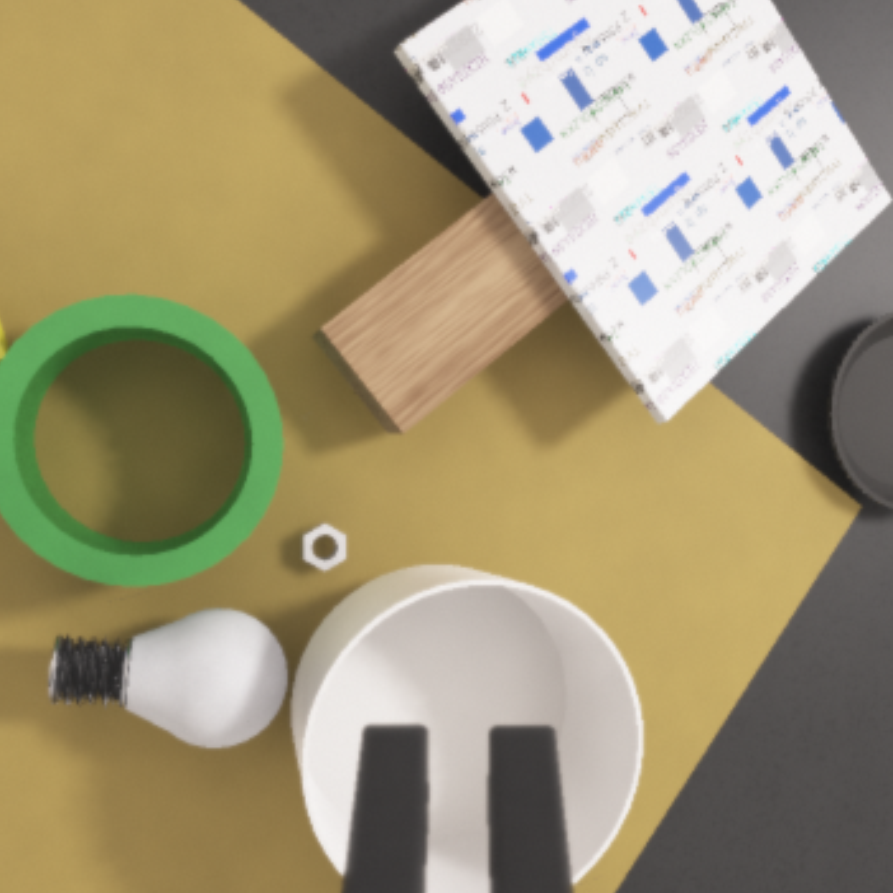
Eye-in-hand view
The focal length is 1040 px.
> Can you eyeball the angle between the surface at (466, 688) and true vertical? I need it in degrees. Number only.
90
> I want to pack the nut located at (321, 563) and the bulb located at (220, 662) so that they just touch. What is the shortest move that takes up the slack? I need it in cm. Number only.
3
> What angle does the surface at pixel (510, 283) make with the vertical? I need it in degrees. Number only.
90
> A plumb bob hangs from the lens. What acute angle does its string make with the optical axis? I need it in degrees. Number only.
14
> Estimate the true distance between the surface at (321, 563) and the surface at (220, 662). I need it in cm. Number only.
6
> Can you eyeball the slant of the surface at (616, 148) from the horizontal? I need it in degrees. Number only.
13
